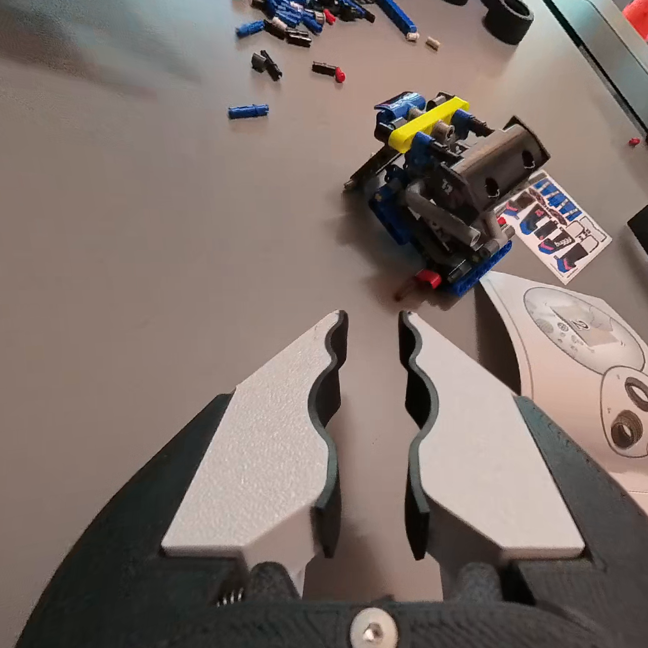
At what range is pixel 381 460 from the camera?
0.174 metres

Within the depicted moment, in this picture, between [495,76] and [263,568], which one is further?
[495,76]

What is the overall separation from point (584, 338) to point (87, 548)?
234 millimetres

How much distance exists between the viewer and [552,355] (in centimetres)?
19.4

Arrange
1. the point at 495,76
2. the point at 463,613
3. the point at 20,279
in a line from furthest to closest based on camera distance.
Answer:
the point at 495,76 → the point at 20,279 → the point at 463,613

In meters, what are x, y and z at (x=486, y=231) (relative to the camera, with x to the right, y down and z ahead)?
(0.086, -0.048, 0.206)

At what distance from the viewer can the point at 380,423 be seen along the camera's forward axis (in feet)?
0.599

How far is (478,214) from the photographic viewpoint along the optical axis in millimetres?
171

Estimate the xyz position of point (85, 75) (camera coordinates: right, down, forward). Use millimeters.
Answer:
(-122, -129, 242)

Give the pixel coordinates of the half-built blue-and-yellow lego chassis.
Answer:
[439, 187]

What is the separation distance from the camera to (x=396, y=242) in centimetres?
22.9

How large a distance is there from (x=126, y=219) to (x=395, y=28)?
0.974ft

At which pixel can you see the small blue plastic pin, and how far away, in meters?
[248,111], 0.254 meters

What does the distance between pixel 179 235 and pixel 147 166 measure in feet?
0.146

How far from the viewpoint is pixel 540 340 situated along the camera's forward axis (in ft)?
0.655

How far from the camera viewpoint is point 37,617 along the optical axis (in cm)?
5.8

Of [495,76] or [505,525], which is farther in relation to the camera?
[495,76]

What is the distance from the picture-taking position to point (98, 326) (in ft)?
0.581

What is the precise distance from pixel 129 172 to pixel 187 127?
4.6 cm
